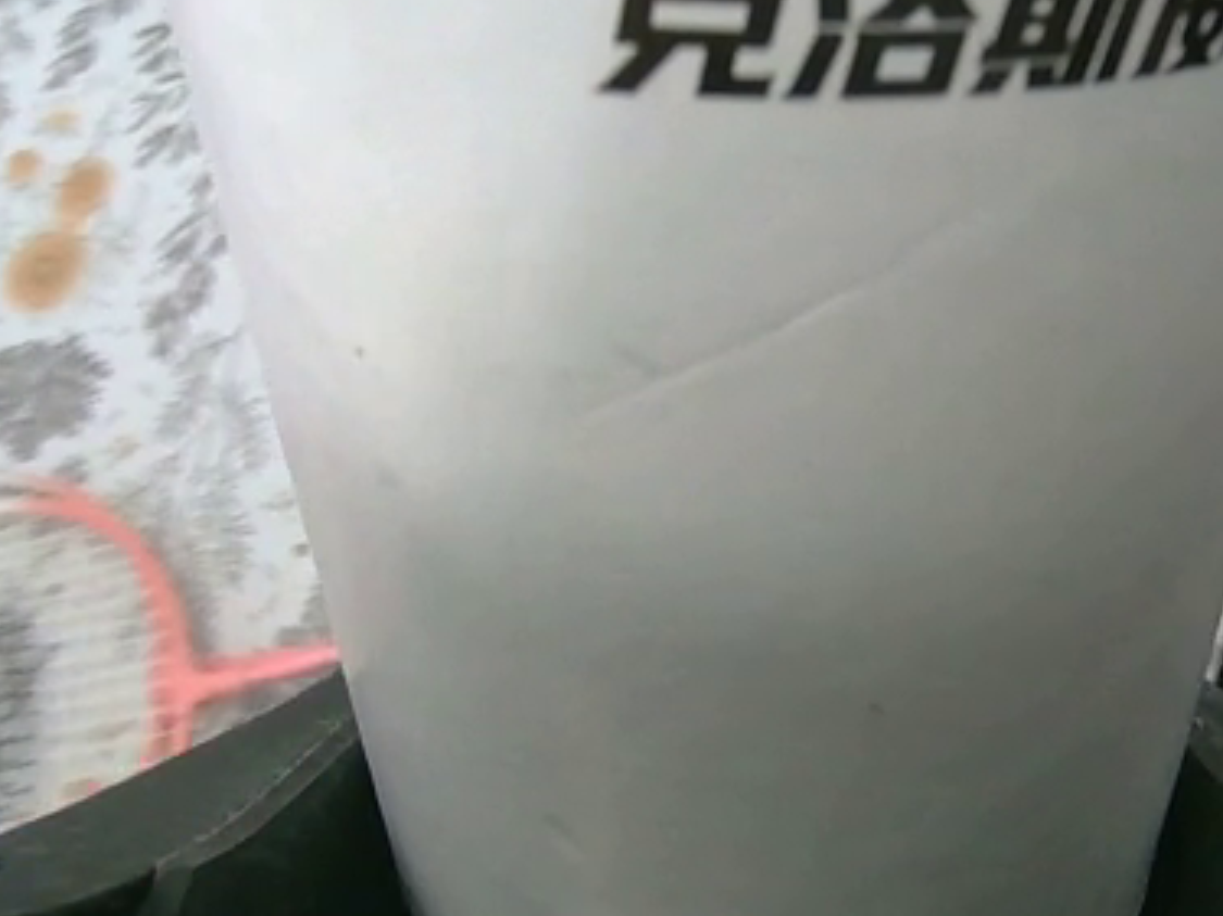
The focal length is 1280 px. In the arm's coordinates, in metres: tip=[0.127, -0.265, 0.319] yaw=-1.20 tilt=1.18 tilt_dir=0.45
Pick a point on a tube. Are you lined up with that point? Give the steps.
Tube: at (777, 125)
Spot straight below the gripper: (781, 636)
Gap right in the image: about 0.019 m
Gap up in the image: about 0.003 m
Image right, in the arm's axes = (cos(yaw), sin(yaw)) = (cos(-1.20), sin(-1.20)) = (0.362, -0.932)
Image up, in the arm's axes = (-sin(yaw), cos(yaw)) = (0.932, 0.362)
Move = gap right * image right + gap up * image up = 0.019 * (0.362, -0.932) + 0.003 * (0.932, 0.362) = (0.010, -0.017) m
New position = tip + move = (0.127, -0.265) + (0.010, -0.017) = (0.137, -0.282) m
Length of the move = sqrt(0.010^2 + (-0.017)^2) = 0.01972 m
Lined up (within 0.02 m)? 0.01972 < 0.02, so yes
